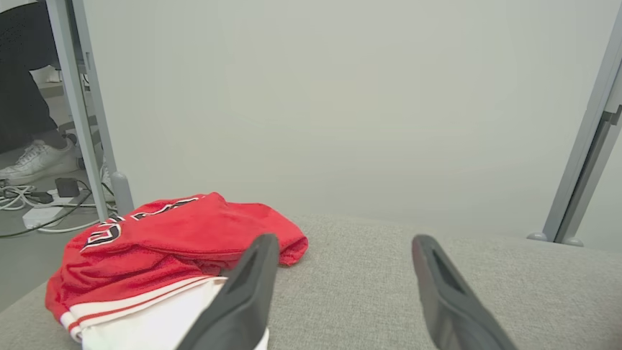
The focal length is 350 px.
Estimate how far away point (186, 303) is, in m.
0.251
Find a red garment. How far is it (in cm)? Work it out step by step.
Pixel: (146, 255)
Edges: (46, 294), (278, 213)
Apparent span = √((278 - 46)² + (294 - 213)²) = 246 px
Actual span ≈ 19.9 cm
Depth = focal length × actual span / apparent span = 350 × 19.9 / 246 = 28.3 cm
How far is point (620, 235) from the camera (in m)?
0.684
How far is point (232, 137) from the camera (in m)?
0.738
